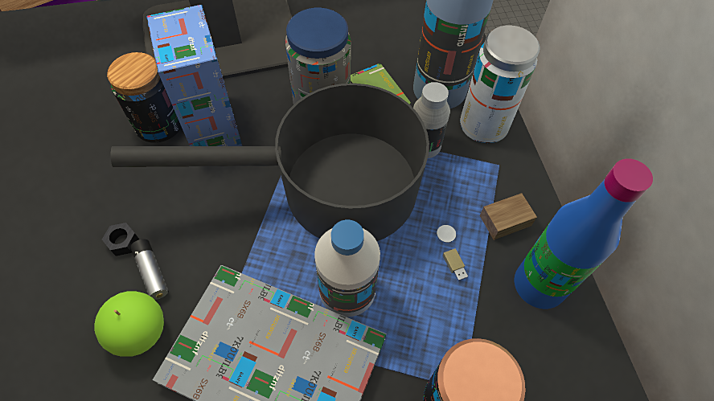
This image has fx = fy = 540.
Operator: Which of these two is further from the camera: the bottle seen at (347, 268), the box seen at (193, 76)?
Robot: The box is farther.
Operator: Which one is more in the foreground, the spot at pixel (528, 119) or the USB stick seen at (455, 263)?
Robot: Closer: the USB stick seen at (455, 263)
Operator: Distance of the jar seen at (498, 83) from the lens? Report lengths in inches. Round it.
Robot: Roughly 24 inches from the viewpoint.
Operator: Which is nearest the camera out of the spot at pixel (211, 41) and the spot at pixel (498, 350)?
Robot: That's the spot at pixel (498, 350).
